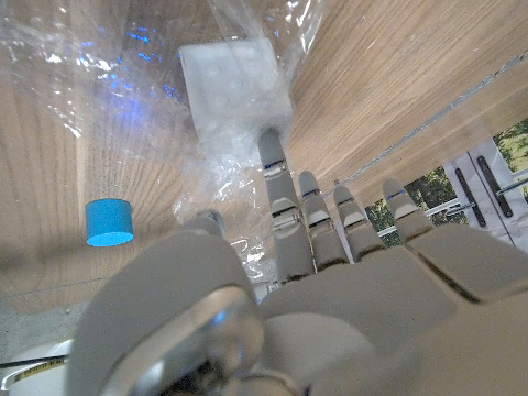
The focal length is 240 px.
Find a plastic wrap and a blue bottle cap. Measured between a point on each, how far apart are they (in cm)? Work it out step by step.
Plastic wrap: pixel (86, 54), depth ≈ 12.8 cm
Blue bottle cap: pixel (108, 212), depth ≈ 24.9 cm
Difference in the image plane ≈ 11.6 cm
Depth difference = 24.9 − 12.8 = 12.1 cm
Distance = √(difference in the image plane² + depth difference²) = √(11.6² + 12.1²) = 16.8 cm
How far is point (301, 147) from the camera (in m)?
0.286
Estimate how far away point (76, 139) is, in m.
0.173
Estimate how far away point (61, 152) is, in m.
0.179
